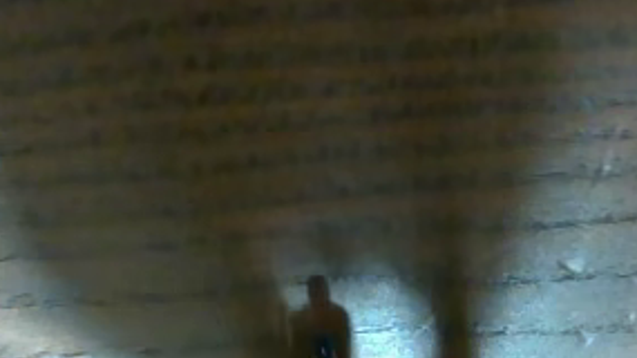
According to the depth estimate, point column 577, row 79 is 66 mm from the camera.
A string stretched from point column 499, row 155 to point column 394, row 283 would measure 18 mm.
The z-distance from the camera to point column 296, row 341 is 82 mm.
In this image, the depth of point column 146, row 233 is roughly 75 mm.
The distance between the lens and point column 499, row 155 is 70 mm.
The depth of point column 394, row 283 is 77 mm.
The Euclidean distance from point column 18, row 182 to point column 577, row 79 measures 54 mm.
